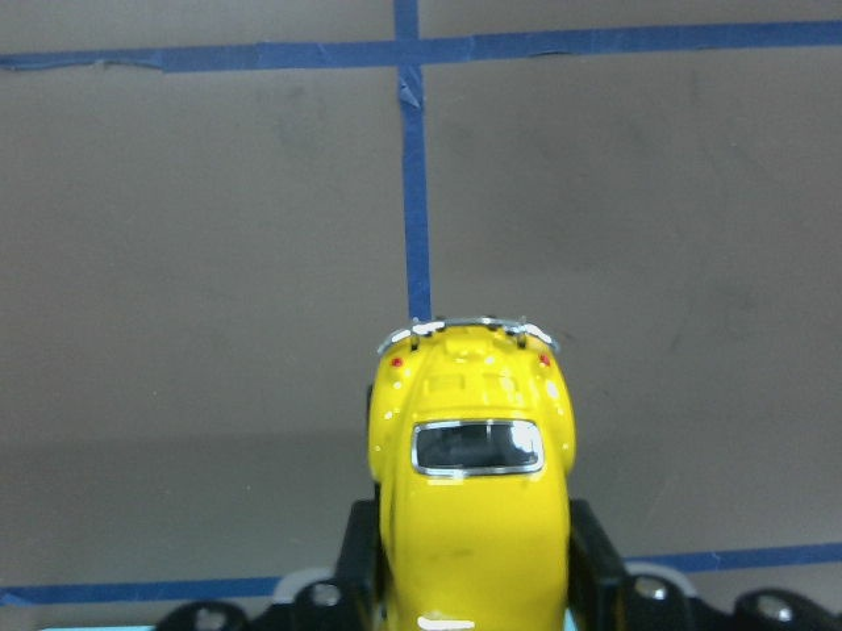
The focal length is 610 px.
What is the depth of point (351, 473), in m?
0.281
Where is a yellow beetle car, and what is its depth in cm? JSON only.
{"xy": [471, 430], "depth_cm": 12.8}
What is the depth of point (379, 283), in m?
0.269
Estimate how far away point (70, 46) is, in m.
0.253
